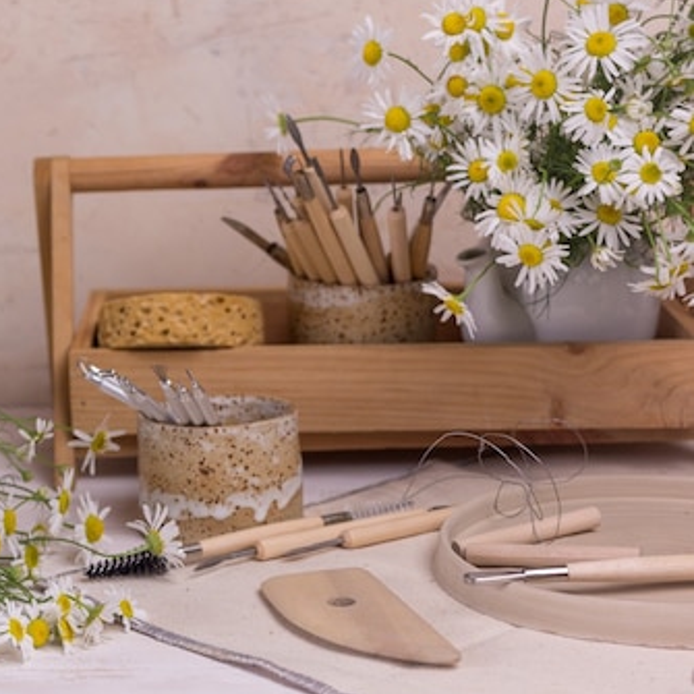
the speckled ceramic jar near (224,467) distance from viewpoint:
1.30 m
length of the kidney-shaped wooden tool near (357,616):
0.10 m
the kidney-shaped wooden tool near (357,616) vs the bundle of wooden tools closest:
The kidney-shaped wooden tool
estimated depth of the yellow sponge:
1.44 m
